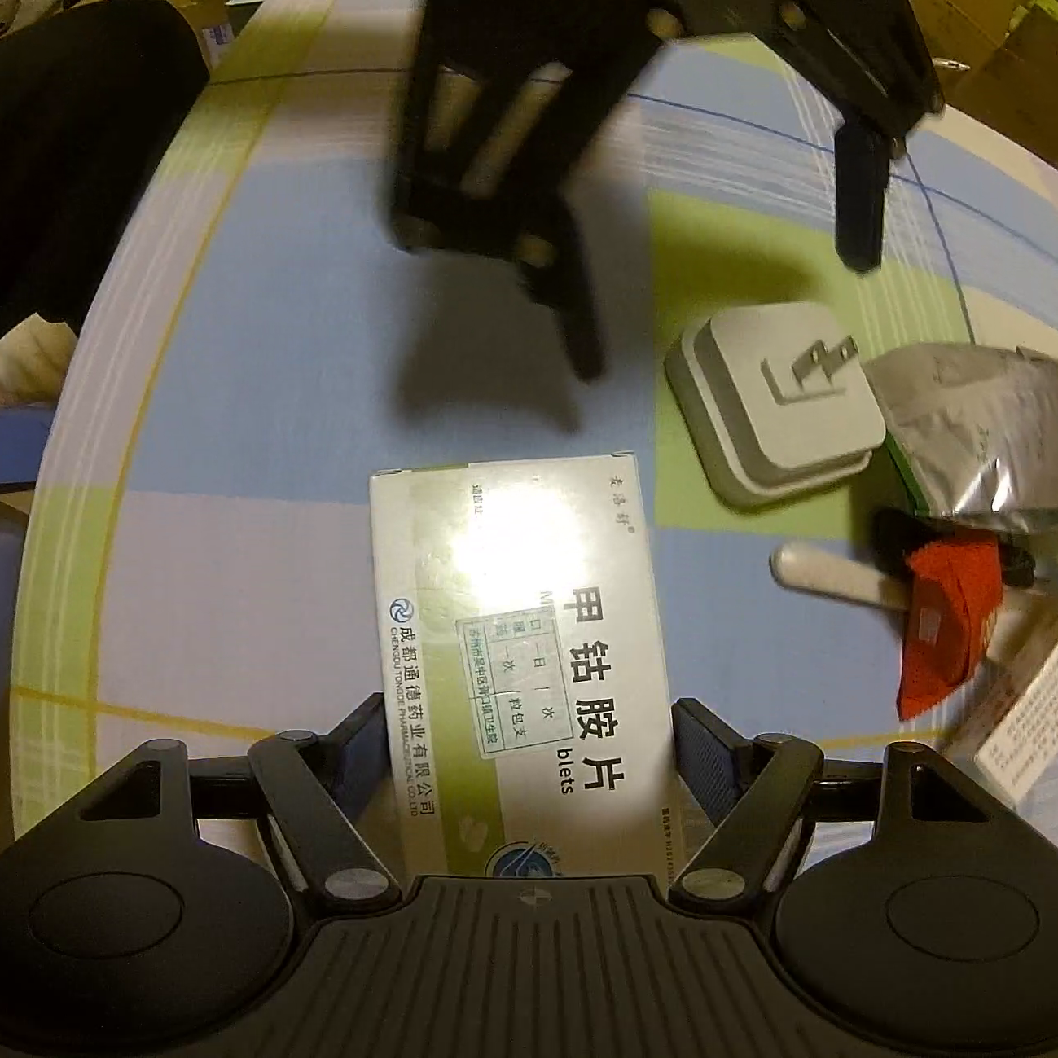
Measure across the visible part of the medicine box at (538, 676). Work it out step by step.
Physical size ≈ 5.7 cm
Edges: (385, 691), (663, 664)
Size in the image = √((663 − 385)² + (691 − 664)²) = 279 px
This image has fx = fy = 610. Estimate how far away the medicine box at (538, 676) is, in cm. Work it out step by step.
Depth = focal length × physical size / size in the image = 610 × 5.7 / 279 = 12.5 cm
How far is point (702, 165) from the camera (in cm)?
20.2
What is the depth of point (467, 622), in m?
0.118
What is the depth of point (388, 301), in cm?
16.8
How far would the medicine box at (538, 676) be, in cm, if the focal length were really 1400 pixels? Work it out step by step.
Depth = focal length × physical size / size in the image = 1400 × 5.7 / 279 = 28.6 cm
